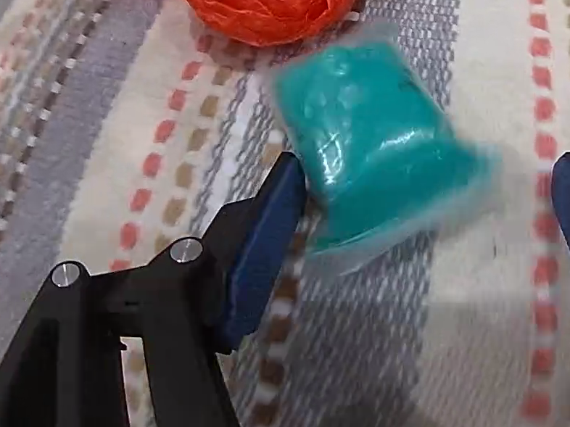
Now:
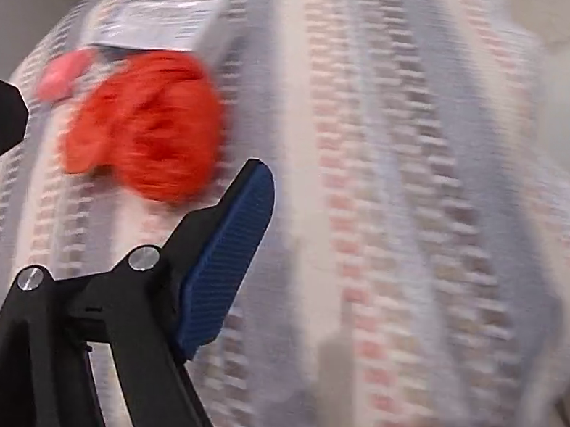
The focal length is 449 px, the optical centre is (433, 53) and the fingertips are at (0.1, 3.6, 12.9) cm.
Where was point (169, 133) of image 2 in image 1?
out of view
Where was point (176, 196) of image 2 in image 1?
[259, 36]
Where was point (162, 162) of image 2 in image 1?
out of view
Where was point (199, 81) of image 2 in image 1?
out of view
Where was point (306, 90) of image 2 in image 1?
out of view
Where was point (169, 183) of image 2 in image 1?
[257, 12]
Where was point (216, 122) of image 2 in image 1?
out of view
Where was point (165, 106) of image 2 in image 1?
out of view
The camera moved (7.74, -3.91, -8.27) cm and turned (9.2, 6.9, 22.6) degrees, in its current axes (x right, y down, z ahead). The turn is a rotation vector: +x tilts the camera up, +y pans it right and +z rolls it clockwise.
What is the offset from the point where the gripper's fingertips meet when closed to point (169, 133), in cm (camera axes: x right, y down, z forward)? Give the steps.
In image 1: out of view, so can't triangulate
Depth ≈ 21.9 cm
Right of the camera ≈ -14.9 cm
Down from the camera ≈ 4.5 cm
Offset = (right, down, depth) - fingertips = (-14.9, 4.5, 21.9) - (0.1, 3.6, 12.9) = (-15.0, 0.9, 9.0) cm
Would the fingertips close on that exact spot? no
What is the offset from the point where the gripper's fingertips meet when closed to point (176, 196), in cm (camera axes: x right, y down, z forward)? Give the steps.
In image 1: (259, 36)
Lens distortion: too large to triangulate
Depth ≈ 20.9 cm
Right of the camera ≈ -14.1 cm
Down from the camera ≈ 7.8 cm
Offset = (right, down, depth) - fingertips = (-14.1, 7.8, 20.9) - (0.1, 3.6, 12.9) = (-14.2, 4.2, 8.0) cm
Would the fingertips close on that exact spot? no
